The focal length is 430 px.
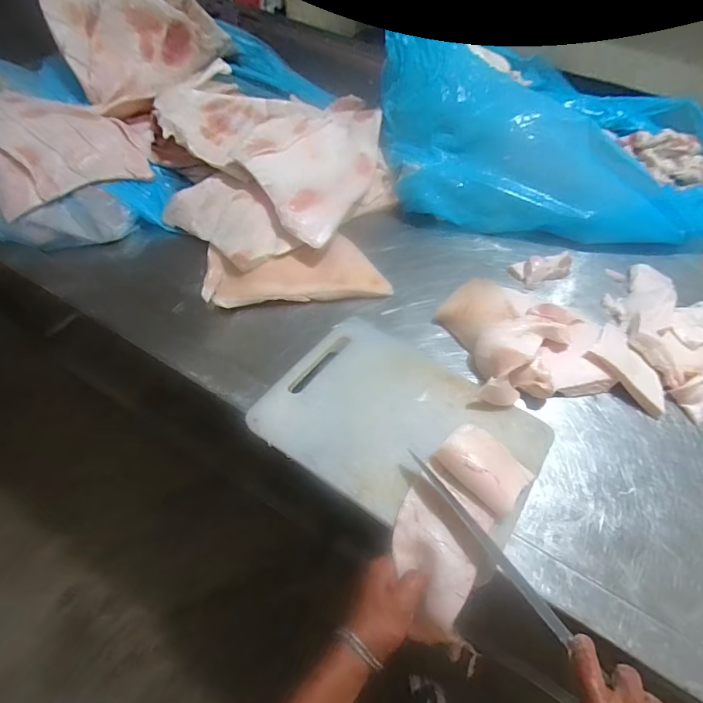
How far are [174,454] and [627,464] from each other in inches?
60.65

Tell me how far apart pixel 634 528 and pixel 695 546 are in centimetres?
7.0

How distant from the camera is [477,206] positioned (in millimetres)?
771

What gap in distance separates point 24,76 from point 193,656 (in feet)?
4.310

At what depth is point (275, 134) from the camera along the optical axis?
0.809 meters

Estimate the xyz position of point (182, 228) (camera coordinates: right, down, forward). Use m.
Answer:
(-0.291, -0.211, 0.779)

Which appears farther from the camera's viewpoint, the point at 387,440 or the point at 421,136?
the point at 421,136

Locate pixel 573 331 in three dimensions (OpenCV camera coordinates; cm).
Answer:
(33.2, -2.8, 62.6)

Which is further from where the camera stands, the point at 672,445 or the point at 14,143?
the point at 14,143

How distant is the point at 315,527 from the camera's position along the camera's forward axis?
1.200 m

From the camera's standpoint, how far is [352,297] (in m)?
0.709

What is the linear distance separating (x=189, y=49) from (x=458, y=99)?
671 millimetres

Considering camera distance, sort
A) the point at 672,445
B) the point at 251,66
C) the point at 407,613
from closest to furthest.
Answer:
1. the point at 407,613
2. the point at 672,445
3. the point at 251,66

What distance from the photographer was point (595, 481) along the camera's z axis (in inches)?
20.81

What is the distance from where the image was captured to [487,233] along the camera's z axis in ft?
2.597

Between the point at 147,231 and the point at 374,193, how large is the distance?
420 mm

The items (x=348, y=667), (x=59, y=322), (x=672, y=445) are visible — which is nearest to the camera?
(x=348, y=667)

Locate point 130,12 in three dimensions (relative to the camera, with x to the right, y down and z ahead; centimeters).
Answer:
(-44.9, -69.0, 95.1)

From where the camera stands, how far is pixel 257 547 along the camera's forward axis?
3.843 feet

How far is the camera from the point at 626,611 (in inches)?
17.02

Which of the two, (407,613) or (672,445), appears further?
(672,445)

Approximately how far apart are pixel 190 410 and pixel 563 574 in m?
1.484

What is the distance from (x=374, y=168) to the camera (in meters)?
0.826
